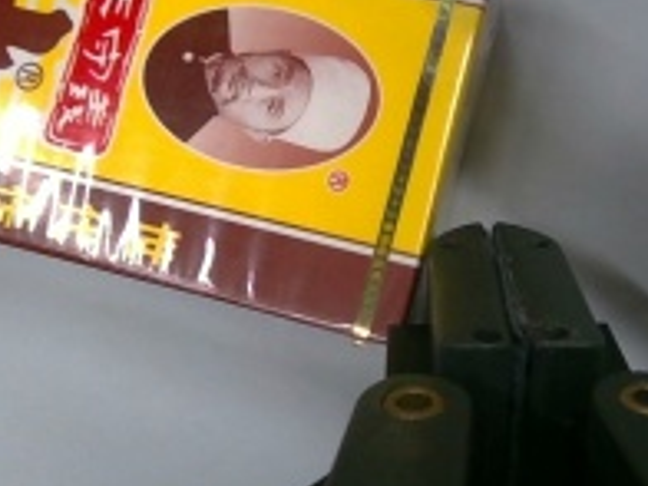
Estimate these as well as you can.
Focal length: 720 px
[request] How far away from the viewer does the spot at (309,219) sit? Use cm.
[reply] Approximately 9.7 centimeters.
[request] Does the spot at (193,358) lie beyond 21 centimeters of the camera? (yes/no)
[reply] No.
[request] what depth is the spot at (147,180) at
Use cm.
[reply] Approximately 10.2 centimeters.
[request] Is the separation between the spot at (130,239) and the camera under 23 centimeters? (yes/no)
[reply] Yes.
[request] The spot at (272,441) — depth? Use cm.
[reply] Approximately 12.0 centimeters.
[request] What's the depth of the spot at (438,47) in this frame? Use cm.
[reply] Approximately 9.5 centimeters.
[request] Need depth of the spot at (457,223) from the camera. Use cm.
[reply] Approximately 11.7 centimeters.
